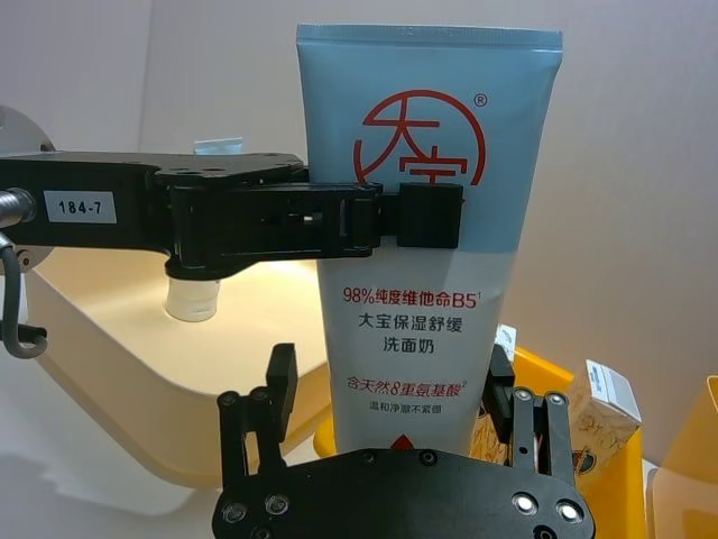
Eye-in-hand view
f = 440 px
Which one is farther, camera-wise: the spot at (208,366) or the tube at (485,213)? Reply in plain English. the spot at (208,366)
Check which of the spot at (215,100) and the spot at (39,519) is farther from the camera. Reply in plain English. The spot at (215,100) is more distant.
Checking: how far is the spot at (304,177) from my camera right now? Answer in centimeters. No need to be exact. Reply in plain English. Somewhere near 13cm.
Looking at this photo, is the spot at (206,273) farther from the camera than the spot at (623,348)? (yes/no) no
Let me know the depth of the spot at (548,317). Answer in centimeters. No need to be exact. Reply in plain English. Around 46cm.
If you stretched a string from the tube at (485,213) straight to the spot at (208,366), how long would it be? Answer in centimeters. No need to be exact. Reply in plain English. Roughly 33cm in a straight line.
